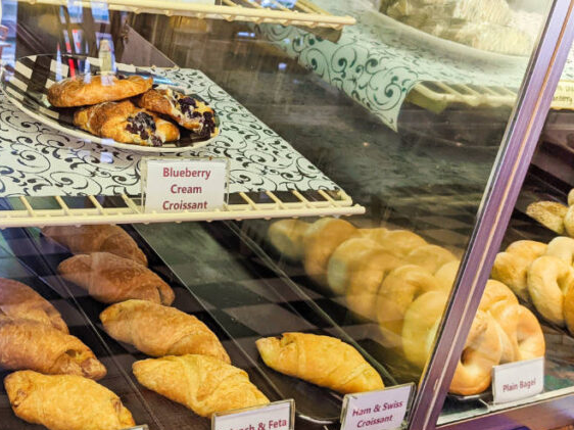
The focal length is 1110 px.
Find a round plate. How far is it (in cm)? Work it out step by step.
Position in the image: (62, 120)
Edges: (6, 74), (207, 142)
Apparent size = √((207 - 6)² + (142 - 74)²) = 212 px
Actual size ≈ 23.9 cm
Depth = focal length · actual size / apparent size = 1110 · 23.9 / 212 = 125.1 cm
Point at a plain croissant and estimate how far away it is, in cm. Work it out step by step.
Position in the image: (320, 361)
Edges: (256, 342), (383, 382)
Apparent size = √((383 - 256)² + (382 - 342)²) = 133 px
Actual size ≈ 16.1 cm
Depth = focal length · actual size / apparent size = 1110 · 16.1 / 133 = 134.4 cm
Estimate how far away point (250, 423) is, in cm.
123.0
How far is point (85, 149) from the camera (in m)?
1.20
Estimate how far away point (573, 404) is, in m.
1.51
